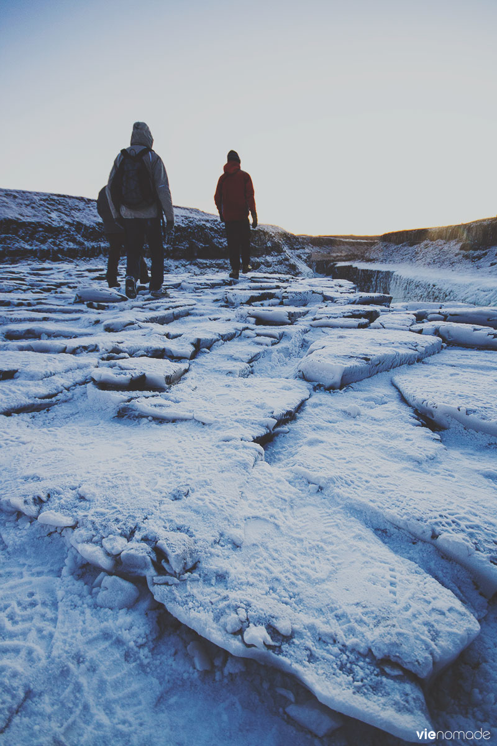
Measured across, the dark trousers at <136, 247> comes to 0.4 meters.
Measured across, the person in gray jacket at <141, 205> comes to 0.6 meters.
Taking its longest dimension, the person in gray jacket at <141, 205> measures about 1.7 meters.
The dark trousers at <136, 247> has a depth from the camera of 4.0 meters.
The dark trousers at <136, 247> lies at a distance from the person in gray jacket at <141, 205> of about 0.4 meters.
